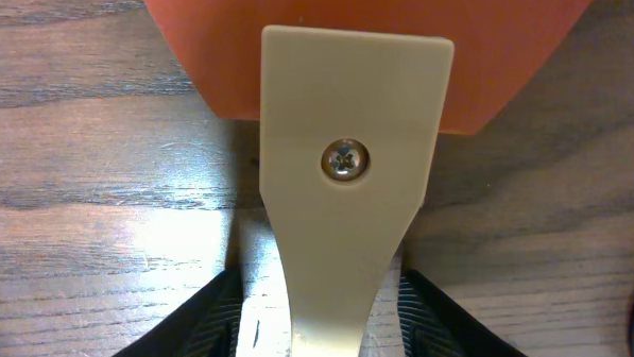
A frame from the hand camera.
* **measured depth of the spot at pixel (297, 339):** 3 inches
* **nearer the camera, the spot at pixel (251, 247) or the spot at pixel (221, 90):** the spot at pixel (221, 90)
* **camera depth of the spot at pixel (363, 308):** 3 inches
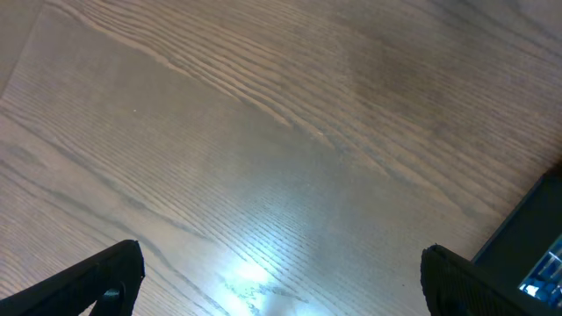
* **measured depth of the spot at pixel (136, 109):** 16 inches
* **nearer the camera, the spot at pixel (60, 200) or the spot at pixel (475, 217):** the spot at pixel (475, 217)
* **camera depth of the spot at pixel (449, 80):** 13 inches
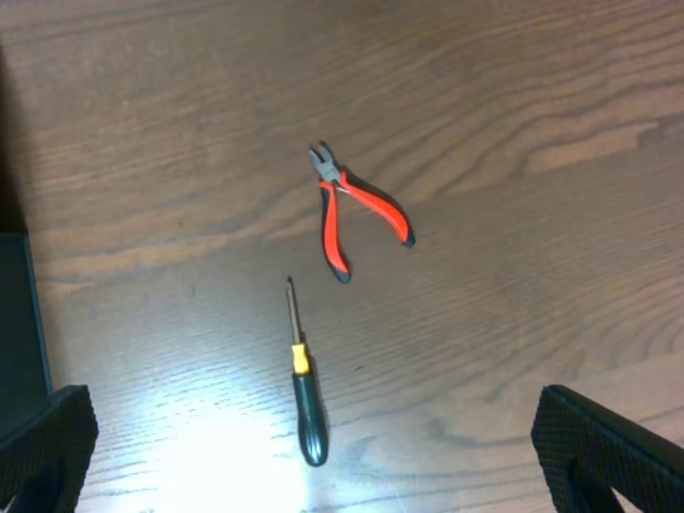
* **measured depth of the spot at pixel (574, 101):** 16 inches
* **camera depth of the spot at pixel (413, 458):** 16 inches
